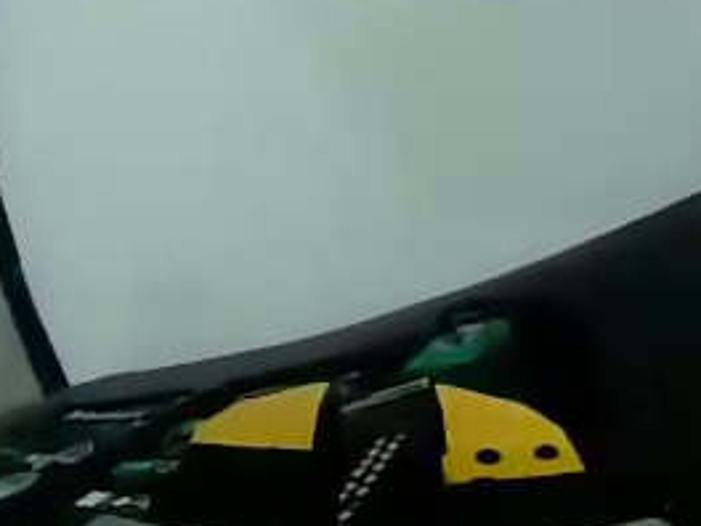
What distance is the spot at pixel (503, 136) from the camera at? Give it in cm. Answer: 56.3
camera to the toolbox at (49, 466) distance pls
Give it in cm. Answer: 34.7
Estimate, in the real 3D scene, the distance from the toolbox at (49, 466) to the spot at pixel (675, 54). Give it in cm. Answer: 64.7
What distance separates the spot at pixel (57, 450) from the camera? Give it in cm. Answer: 38.8
distance camera the spot at pixel (219, 147)
Give it in cm. Answer: 73.2
How far away does the spot at pixel (675, 54) sit from the point where this was shot? Give it in cm. Answer: 45.6
How much distance separates the camera from the spot at pixel (306, 245)? Give it in cm. Answer: 71.1
